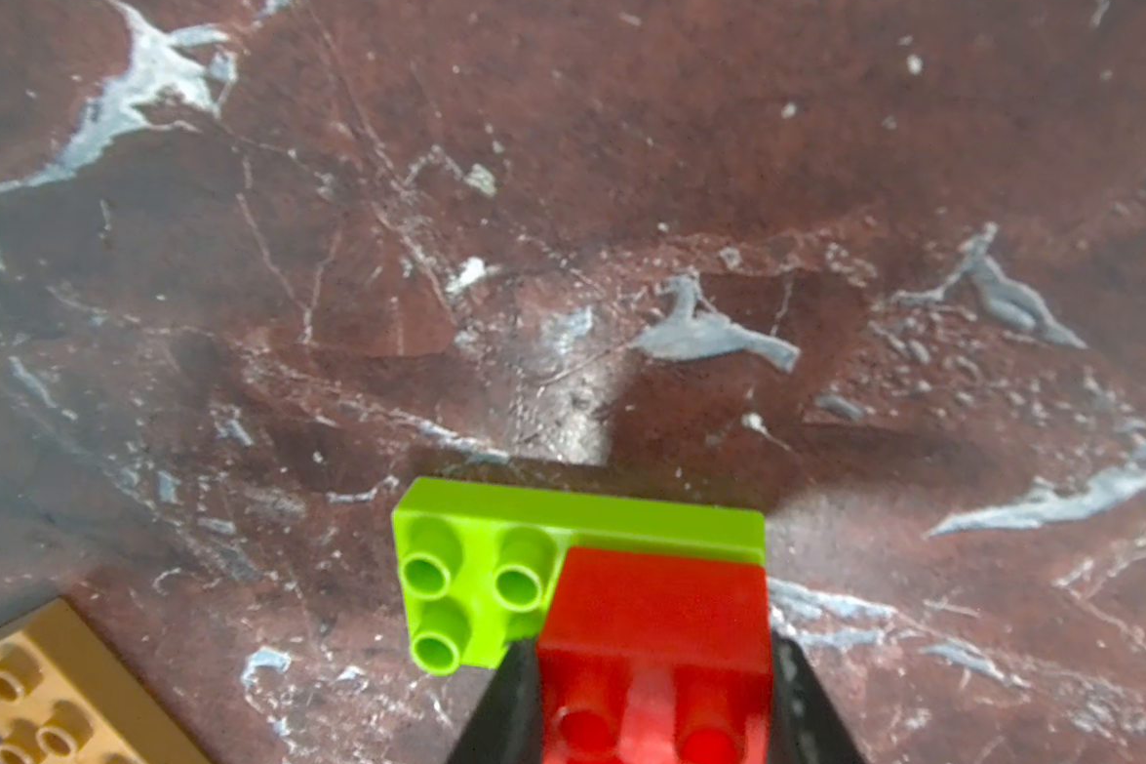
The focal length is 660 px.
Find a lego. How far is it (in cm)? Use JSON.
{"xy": [485, 540], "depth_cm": 11.2}
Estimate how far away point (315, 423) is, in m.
0.122
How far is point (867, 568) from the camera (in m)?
0.115
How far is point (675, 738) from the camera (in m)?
0.088
